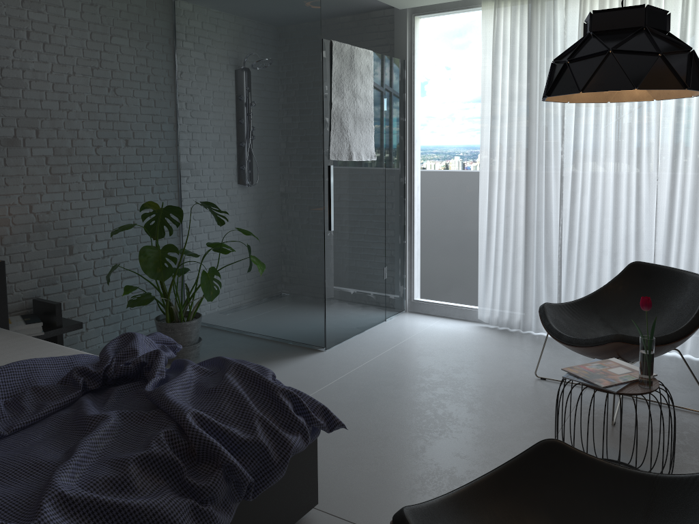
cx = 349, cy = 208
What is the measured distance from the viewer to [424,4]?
15.1 ft

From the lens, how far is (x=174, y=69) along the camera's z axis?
470cm

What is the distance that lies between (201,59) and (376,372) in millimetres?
2619

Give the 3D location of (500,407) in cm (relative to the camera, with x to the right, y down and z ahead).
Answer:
(80, 106, 321)

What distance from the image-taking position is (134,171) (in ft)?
14.5

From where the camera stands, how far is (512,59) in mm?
4374

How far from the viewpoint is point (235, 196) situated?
176 inches

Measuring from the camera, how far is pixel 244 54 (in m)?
4.31

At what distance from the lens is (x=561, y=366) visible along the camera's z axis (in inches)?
150

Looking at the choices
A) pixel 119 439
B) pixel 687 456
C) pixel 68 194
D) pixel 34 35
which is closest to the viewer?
pixel 119 439

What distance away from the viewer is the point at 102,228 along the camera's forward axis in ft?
13.9

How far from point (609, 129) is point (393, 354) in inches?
83.4

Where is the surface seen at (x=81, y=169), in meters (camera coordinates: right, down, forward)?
(-1.81, -0.26, 4.07)

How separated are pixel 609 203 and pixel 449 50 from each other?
170 cm

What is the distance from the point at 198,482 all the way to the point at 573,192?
11.1 feet

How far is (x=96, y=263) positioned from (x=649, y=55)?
3.62 meters

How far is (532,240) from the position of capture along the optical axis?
4.46 m

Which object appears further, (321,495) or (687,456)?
(687,456)

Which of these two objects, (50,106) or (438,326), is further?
(438,326)

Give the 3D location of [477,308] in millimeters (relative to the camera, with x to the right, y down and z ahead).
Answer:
(1021, 797, 4809)

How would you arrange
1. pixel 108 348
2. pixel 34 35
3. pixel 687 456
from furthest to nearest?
pixel 34 35 > pixel 687 456 > pixel 108 348

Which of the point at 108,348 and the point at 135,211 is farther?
the point at 135,211

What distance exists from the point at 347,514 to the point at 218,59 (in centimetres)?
327
